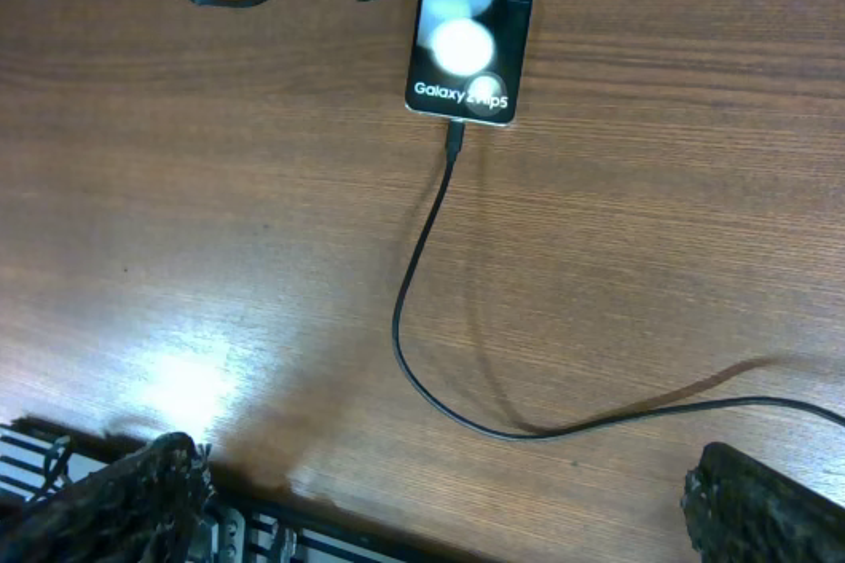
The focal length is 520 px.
the phone @ (467, 51) lateral offset relative to the gripper: right 9 millimeters
wrist frame vert delta from the gripper's centerline to the phone @ (467, 51): up 64 millimeters
the phone @ (467, 51) along-axis offset from the fingertips: 297 millimeters
